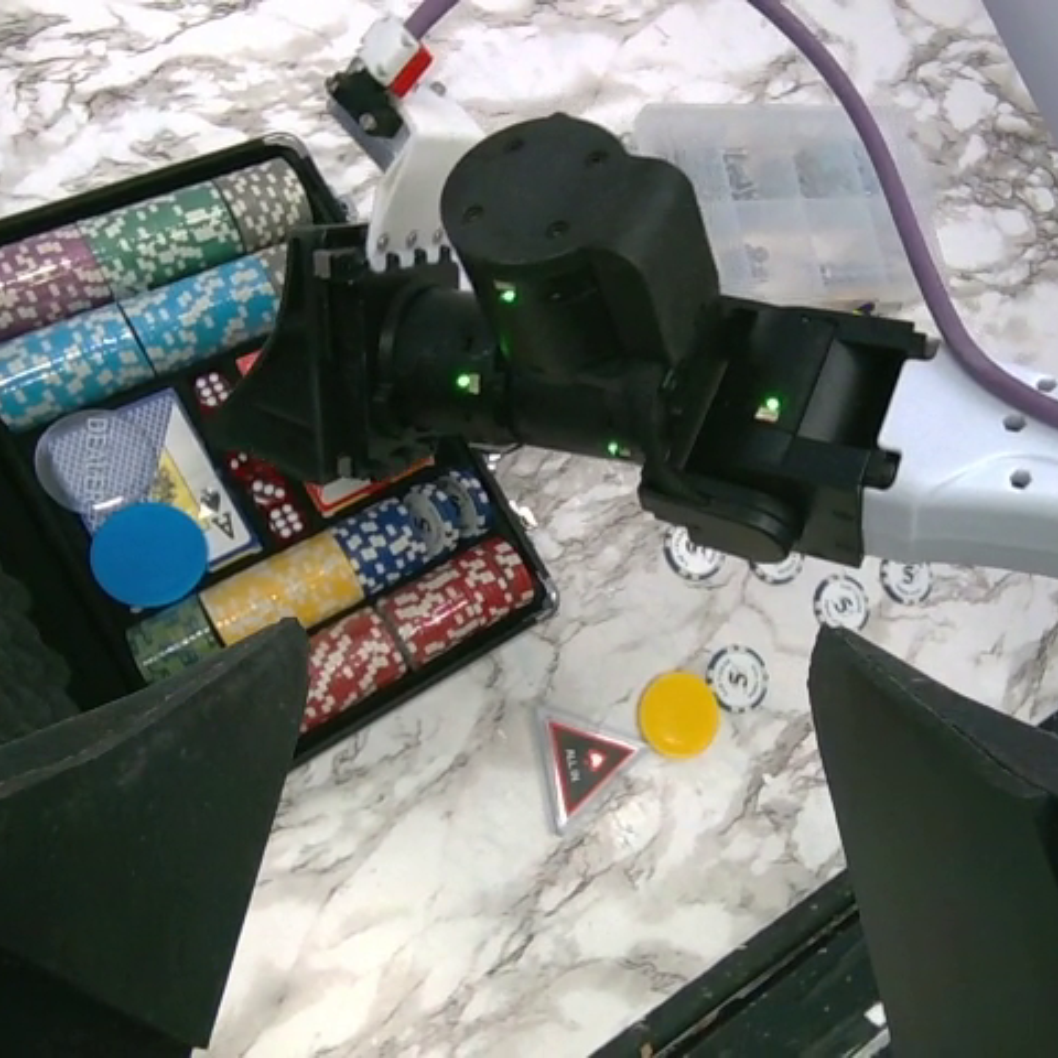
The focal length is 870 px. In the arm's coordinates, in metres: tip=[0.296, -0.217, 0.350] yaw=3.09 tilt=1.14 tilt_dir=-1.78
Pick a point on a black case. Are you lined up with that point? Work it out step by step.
Black case: pixel (38, 538)
Going straight down, the gripper lands at: (384, 715)
Offset right in the picture ≈ -0.157 m
Offset up in the picture ≈ 0.074 m
Picture right, in the arm's axes = (cos(yaw), sin(yaw)) = (cos(3.09), sin(3.09)) = (-0.999, 0.052)
Picture up, in the arm's axes = (-sin(yaw), cos(yaw)) = (-0.052, -0.999)
Move = offset right · picture right + offset up · picture up = -0.157 · (-0.999, 0.052) + 0.074 · (-0.052, -0.999) = (0.153, -0.082) m
New position = tip + move = (0.296, -0.217) + (0.153, -0.082) = (0.449, -0.299) m
Distance to move = √(0.153² + (-0.082)²) = 0.174 m
Lined up (within 0.02 m)? 0.174 ≥ 0.02, so no
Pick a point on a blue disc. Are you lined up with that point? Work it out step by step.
Blue disc: pixel (150, 549)
Going straight down, the gripper lands at: (384, 715)
Offset right in the picture ≈ -0.113 m
Offset up in the picture ≈ 0.074 m
Picture right, in the arm's axes = (cos(yaw), sin(yaw)) = (cos(3.09), sin(3.09)) = (-0.999, 0.052)
Picture up, in the arm's axes = (-sin(yaw), cos(yaw)) = (-0.052, -0.999)
Move = offset right · picture right + offset up · picture up = -0.113 · (-0.999, 0.052) + 0.074 · (-0.052, -0.999) = (0.109, -0.080) m
New position = tip + move = (0.296, -0.217) + (0.109, -0.080) = (0.405, -0.297) m
Distance to move = √(0.109² + (-0.080)²) = 0.135 m
Lined up (within 0.02 m)? 0.135 ≥ 0.02, so no
